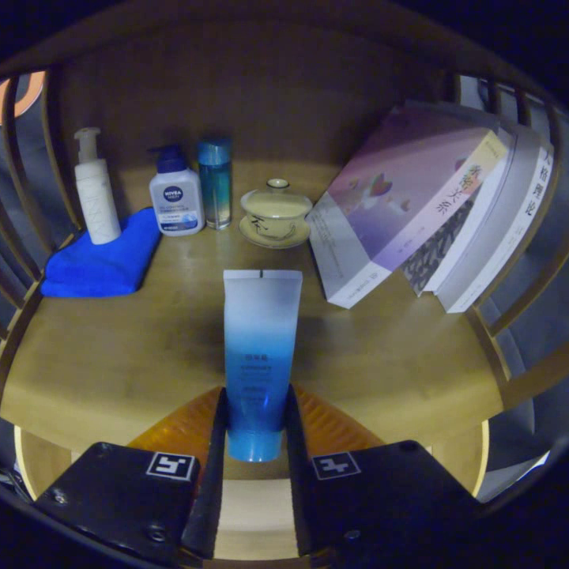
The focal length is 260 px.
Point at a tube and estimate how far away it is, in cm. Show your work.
Pixel: (260, 348)
Opposite edges: (225, 366), (291, 366)
Apparent size = 291 - 225 = 66 px
Actual size: about 3.2 cm
Depth = focal length * actual size / apparent size = 260 * 3.2 / 66 = 12.6 cm
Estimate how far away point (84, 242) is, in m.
0.275
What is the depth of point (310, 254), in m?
0.295
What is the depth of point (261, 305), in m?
0.116
